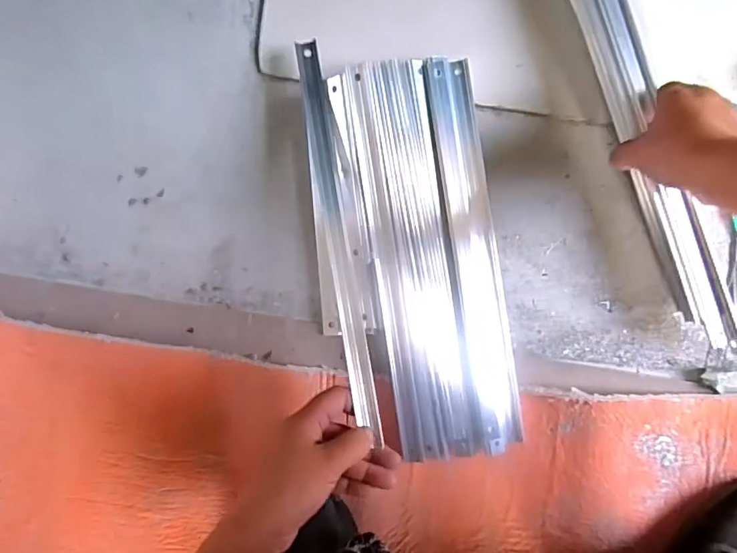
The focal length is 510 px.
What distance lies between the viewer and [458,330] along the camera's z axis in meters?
0.447

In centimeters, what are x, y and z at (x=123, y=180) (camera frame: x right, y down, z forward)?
(-23.4, -9.1, 48.3)

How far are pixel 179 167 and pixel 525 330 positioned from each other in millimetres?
361

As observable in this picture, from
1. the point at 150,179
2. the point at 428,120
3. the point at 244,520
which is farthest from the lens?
the point at 150,179

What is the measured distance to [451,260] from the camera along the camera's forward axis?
1.453ft

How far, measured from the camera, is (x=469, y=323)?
44.7cm

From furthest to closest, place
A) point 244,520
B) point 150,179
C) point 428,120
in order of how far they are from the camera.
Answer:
point 150,179
point 428,120
point 244,520

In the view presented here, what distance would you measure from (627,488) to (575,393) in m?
0.101

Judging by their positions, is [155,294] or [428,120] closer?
[428,120]

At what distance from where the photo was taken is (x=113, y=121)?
1.571 feet

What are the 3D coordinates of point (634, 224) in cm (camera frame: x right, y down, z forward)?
(24.2, -4.8, 46.1)

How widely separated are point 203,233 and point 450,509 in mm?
352

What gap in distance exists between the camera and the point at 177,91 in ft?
1.566

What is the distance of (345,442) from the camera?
378mm

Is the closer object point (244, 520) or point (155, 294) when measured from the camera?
point (244, 520)

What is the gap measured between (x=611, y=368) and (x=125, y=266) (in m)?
0.476

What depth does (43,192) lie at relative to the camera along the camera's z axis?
496mm

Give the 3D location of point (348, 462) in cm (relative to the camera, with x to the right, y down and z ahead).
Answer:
(-1.5, 13.7, 37.3)

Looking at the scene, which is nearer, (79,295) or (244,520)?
(244,520)

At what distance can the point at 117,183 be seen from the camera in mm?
485

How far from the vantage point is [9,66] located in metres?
0.479

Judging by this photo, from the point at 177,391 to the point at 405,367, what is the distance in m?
0.213

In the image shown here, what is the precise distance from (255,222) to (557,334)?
304mm
